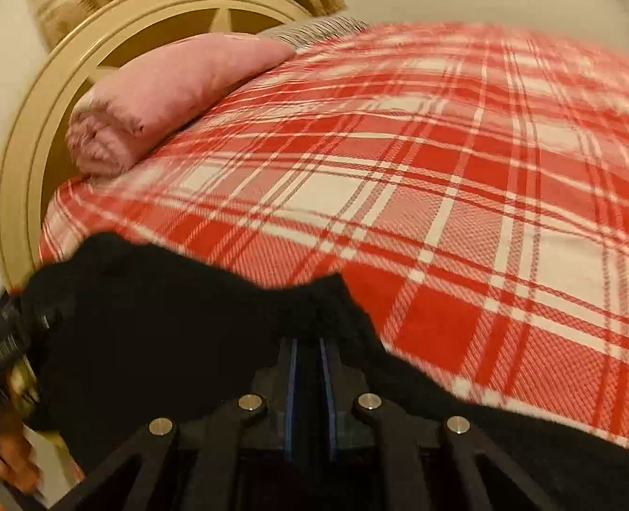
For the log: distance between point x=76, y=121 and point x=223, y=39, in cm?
It's about 38.3 centimetres.

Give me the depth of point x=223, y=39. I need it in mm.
Depth: 516 millimetres.

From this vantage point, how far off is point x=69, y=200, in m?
I'd estimate 0.489 metres.

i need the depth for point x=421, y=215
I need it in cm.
About 14.6 centimetres.

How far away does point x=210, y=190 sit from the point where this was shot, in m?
That's 0.239 metres.

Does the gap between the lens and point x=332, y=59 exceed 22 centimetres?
yes

